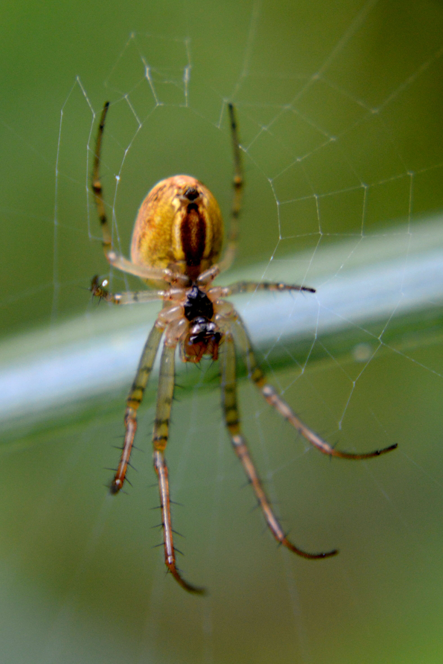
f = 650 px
Q1. How far from the camera would you say the point at 395,374 is? Tell me briefly.
A1. From where the picture was taken, the point at 395,374 is about 1.5in away.

Q2. Give an estimate of the distance between the point at 18,129 and the spider seen at 193,321. Tell me briefly.
A2. Measured in 3D, the distance from the point at 18,129 to the spider seen at 193,321 is 0.8in.

Q3. Let me know the depth of the point at 18,129. Tell me briefly.
A3. The point at 18,129 sits 1.6in from the camera.

Q4. Estimate the camera's range to the spider seen at 193,321. Tell me briefly.
A4. Relative to the camera, the spider seen at 193,321 sits at a depth of 1.3in.

Q5. what is distance of the point at 106,89 to the camera
Tell me briefly.
A5. The camera sees the point at 106,89 at a depth of 1.7in.

